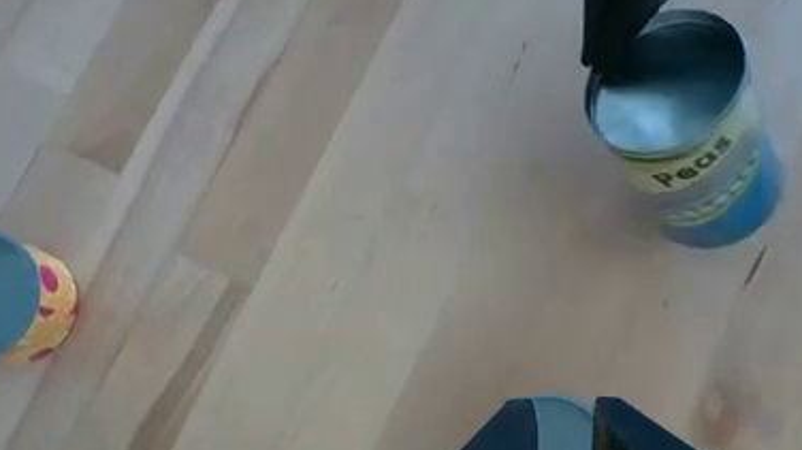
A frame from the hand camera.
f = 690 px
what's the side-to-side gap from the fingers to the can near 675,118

Probably 6.5 cm right.

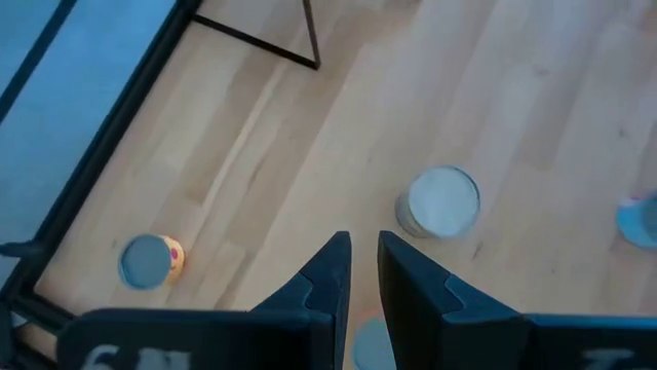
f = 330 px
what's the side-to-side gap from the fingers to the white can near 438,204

Probably 9.1 cm right.

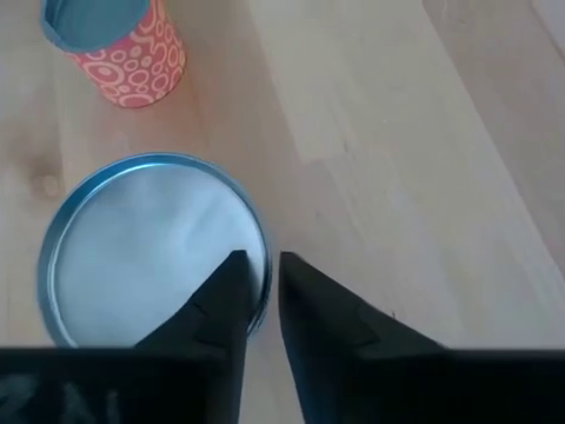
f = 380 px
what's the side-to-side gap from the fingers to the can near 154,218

Probably 3.3 cm left.

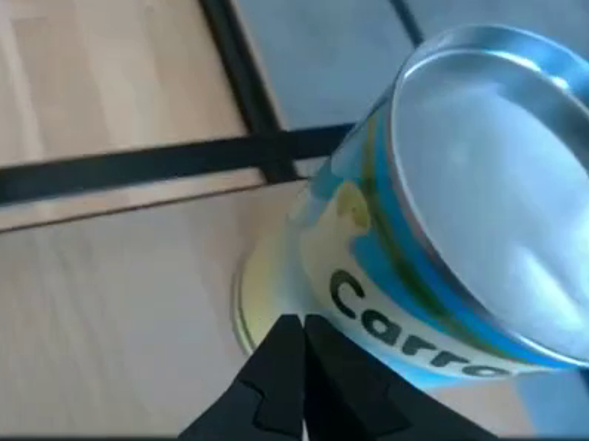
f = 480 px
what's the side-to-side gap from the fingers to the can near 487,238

Probably 3.9 cm right.

